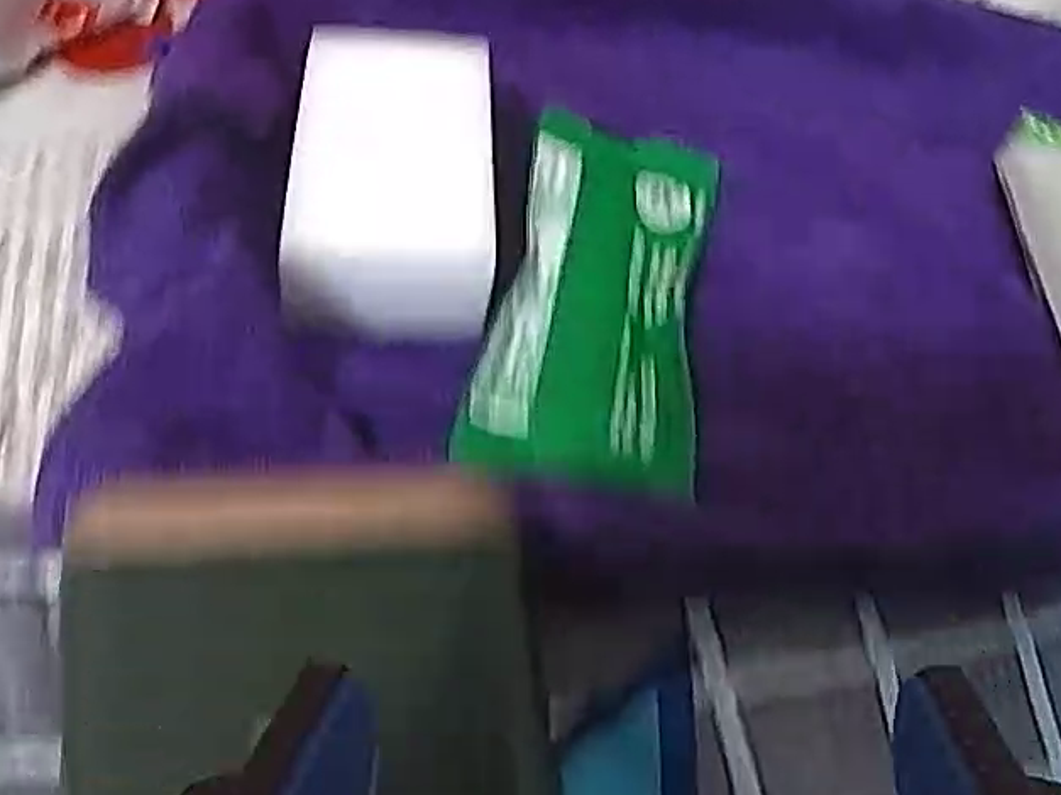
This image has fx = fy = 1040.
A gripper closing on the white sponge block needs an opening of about 0.049 metres.
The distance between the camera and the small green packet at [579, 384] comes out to 0.244 metres.
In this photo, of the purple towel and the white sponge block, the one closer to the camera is the white sponge block.
